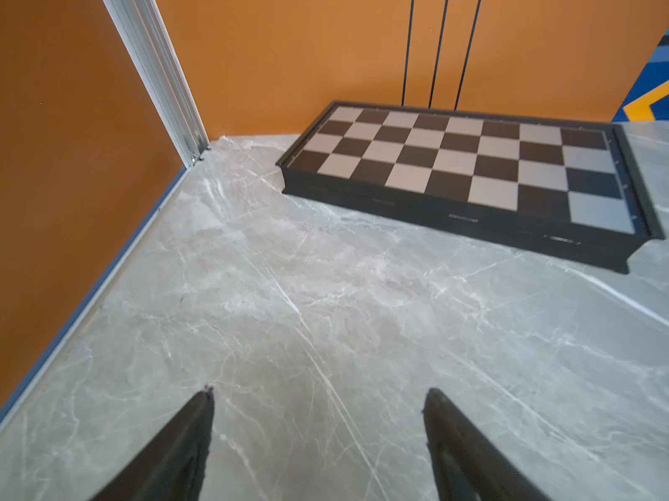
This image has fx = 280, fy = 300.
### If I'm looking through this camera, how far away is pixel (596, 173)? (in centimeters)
25.2

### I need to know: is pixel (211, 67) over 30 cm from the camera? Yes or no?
yes

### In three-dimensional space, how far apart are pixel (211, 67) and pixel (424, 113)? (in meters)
0.301

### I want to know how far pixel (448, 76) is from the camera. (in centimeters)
37.4

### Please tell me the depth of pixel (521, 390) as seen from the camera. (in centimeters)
18.3

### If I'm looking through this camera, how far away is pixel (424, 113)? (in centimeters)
34.4

